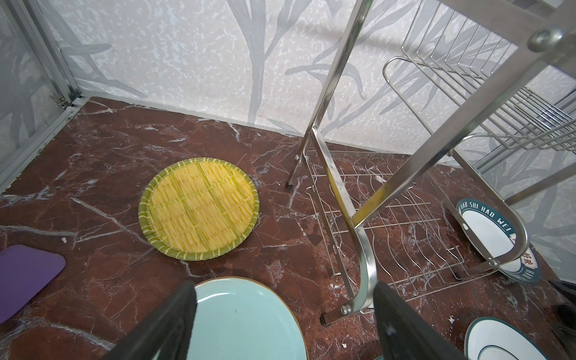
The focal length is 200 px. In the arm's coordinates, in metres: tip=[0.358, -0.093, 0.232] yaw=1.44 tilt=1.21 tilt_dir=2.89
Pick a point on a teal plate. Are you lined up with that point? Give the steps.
Teal plate: pixel (244, 321)
Where the gripper would land if lowered vertically: (234, 344)
Error right in the picture: about 0.009 m
Error up in the picture: about 0.021 m
Picture right, in the arm's axes = (cos(yaw), sin(yaw)) = (cos(1.44), sin(1.44)) = (0.130, 0.991)
Picture up, in the arm's axes = (-sin(yaw), cos(yaw)) = (-0.991, 0.130)
Move = error right * picture right + error up * picture up = 0.009 * (0.130, 0.991) + 0.021 * (-0.991, 0.130) = (-0.020, 0.012) m
New position = tip + move = (0.358, -0.093) + (-0.020, 0.012) = (0.338, -0.081) m
Distance to move = sqrt((-0.020)^2 + 0.012^2) = 0.023 m
Lined up (within 0.02 m)? 0.023 >= 0.02, so no
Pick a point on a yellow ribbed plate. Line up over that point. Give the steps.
Yellow ribbed plate: pixel (199, 208)
Where the gripper would land if lowered vertically: (234, 344)
Error right in the picture: about -0.085 m
Error up in the picture: about 0.168 m
Picture right, in the arm's axes = (cos(yaw), sin(yaw)) = (cos(1.44), sin(1.44)) = (0.130, 0.991)
Picture up, in the arm's axes = (-sin(yaw), cos(yaw)) = (-0.991, 0.130)
Move = error right * picture right + error up * picture up = -0.085 * (0.130, 0.991) + 0.168 * (-0.991, 0.130) = (-0.178, -0.062) m
New position = tip + move = (0.358, -0.093) + (-0.178, -0.062) = (0.180, -0.155) m
Distance to move = sqrt((-0.178)^2 + (-0.062)^2) = 0.188 m
Lined up before moving (within 0.02 m)? 0.188 >= 0.02, so no
